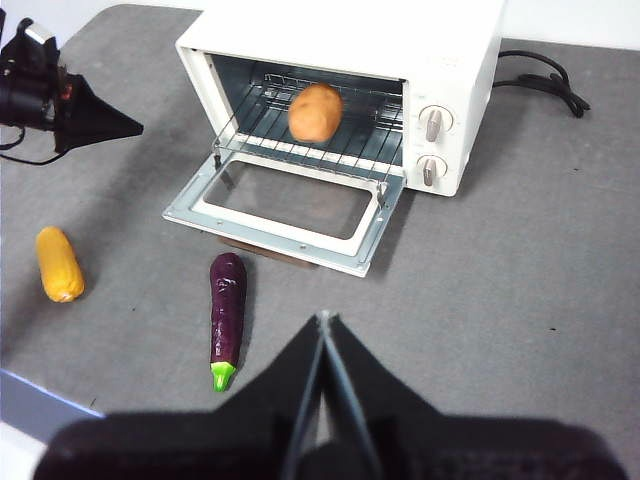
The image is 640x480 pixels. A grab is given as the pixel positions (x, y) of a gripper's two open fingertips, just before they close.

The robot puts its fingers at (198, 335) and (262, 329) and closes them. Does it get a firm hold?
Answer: Yes

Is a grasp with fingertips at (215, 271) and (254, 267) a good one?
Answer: No

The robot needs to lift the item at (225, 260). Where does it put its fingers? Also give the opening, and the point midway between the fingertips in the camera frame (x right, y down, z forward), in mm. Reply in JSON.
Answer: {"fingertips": [[208, 322], [253, 315]], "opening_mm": 56, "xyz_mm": [-118, 98, 552]}

